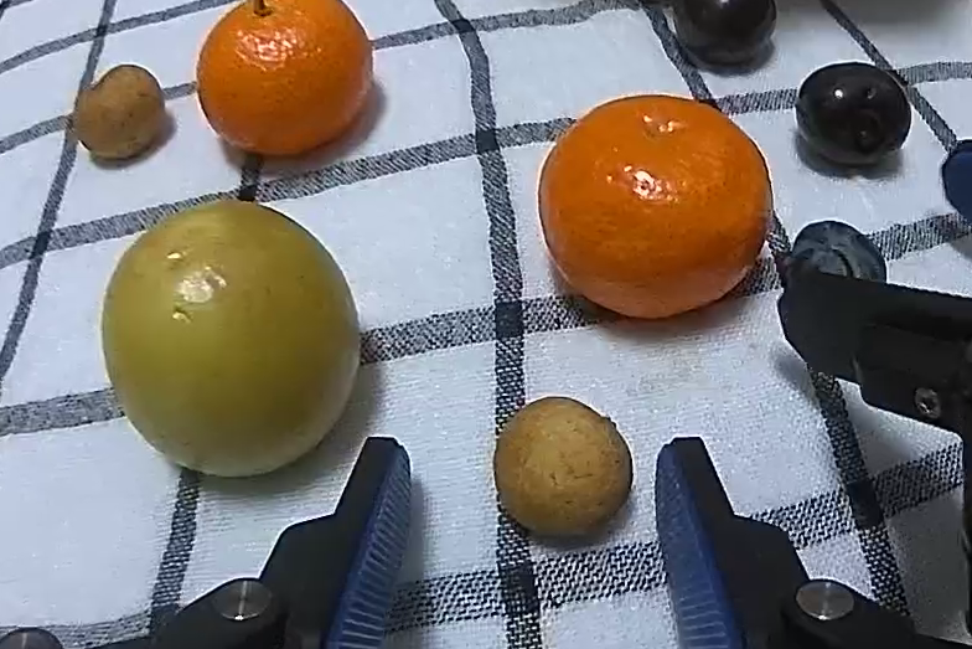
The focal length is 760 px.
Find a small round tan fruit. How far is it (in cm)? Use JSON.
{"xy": [561, 465], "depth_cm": 11.3}
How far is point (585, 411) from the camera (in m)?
0.12
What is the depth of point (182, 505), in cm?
12.8
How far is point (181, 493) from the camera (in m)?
0.13
